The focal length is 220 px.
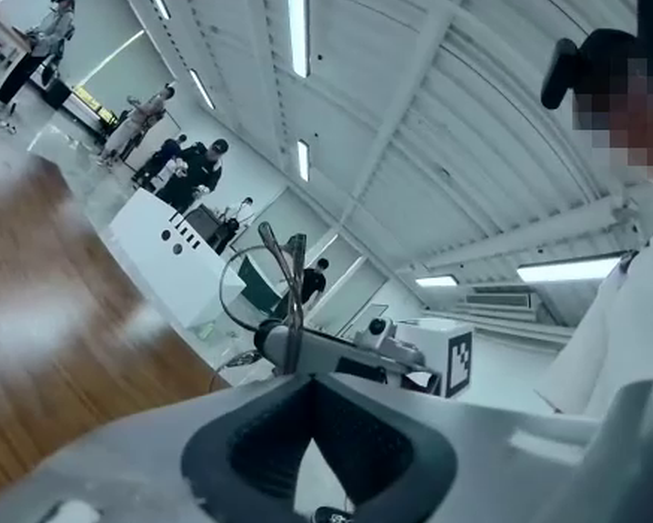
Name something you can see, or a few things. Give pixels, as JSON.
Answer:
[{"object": "glasses", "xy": [275, 275]}]

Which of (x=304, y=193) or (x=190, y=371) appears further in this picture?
(x=304, y=193)

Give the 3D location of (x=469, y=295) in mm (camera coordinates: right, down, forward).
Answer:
(2285, 533, 3314)

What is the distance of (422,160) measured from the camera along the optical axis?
91.75 inches

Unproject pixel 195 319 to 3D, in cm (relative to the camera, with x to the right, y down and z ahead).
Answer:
(-122.9, 55.1, 189.1)

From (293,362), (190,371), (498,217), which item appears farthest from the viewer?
(498,217)

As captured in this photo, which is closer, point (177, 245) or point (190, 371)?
point (190, 371)

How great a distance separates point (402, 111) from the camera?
1.838 metres

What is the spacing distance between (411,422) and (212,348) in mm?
2416

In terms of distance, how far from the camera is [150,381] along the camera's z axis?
29.8 centimetres

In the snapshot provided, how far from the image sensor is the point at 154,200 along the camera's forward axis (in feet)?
6.185

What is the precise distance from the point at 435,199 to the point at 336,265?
2.557m

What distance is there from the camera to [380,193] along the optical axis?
3417mm

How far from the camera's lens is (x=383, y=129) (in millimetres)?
2110

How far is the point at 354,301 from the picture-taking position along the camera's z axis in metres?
4.809

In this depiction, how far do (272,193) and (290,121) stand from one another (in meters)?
1.539

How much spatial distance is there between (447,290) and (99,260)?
4347mm

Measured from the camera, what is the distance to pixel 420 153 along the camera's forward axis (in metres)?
2.261
